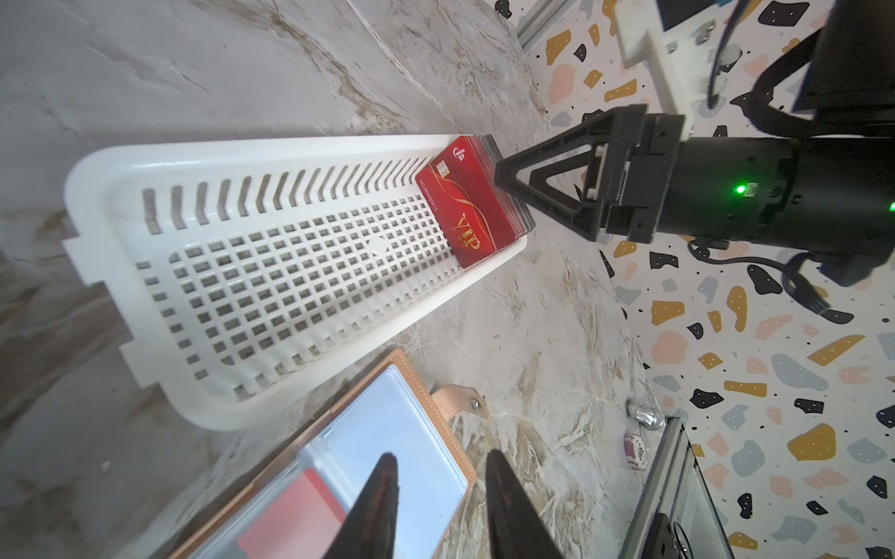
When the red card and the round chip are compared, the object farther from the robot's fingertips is the round chip.
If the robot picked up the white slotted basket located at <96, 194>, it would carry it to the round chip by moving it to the right in the frame.
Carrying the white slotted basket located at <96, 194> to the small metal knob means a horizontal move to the right in the frame.
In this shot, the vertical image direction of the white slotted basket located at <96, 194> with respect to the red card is up.
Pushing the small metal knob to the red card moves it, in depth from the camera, closer
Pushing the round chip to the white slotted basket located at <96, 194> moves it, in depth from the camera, closer
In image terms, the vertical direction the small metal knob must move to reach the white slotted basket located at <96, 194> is up.
